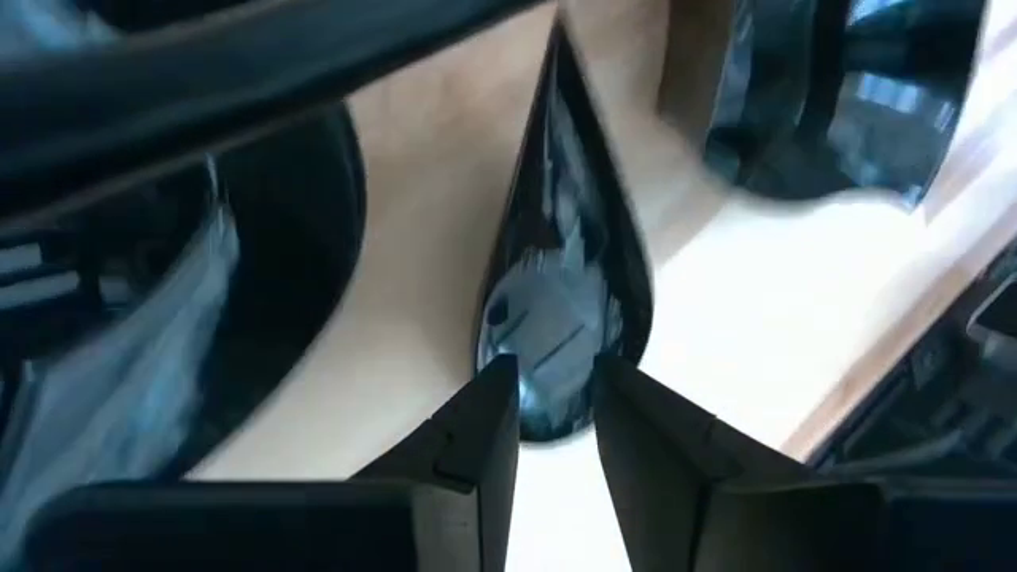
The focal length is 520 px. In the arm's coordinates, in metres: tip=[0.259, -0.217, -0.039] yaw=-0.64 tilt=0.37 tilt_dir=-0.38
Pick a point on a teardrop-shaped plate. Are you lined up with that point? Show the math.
Teardrop-shaped plate: pixel (555, 302)
Where the gripper would land: (535, 358)
Offset right in the picture ≈ 0.005 m
Offset up in the picture ≈ 0.014 m
Picture right, in the arm's axes = (cos(yaw), sin(yaw)) = (cos(-0.64), sin(-0.64)) = (0.802, -0.597)
Picture up, in the arm's axes = (-sin(yaw), cos(yaw)) = (0.597, 0.802)
Move = offset right * picture right + offset up * picture up = 0.005 * (0.802, -0.597) + 0.014 * (0.597, 0.802) = (0.012, 0.008) m
Target = tip + move = (0.259, -0.217) + (0.012, 0.008) = (0.271, -0.209) m
Distance to move = sqrt(0.012^2 + 0.008^2) = 0.014 m
Lined up (within 0.02 m)? 0.014 < 0.02, so yes
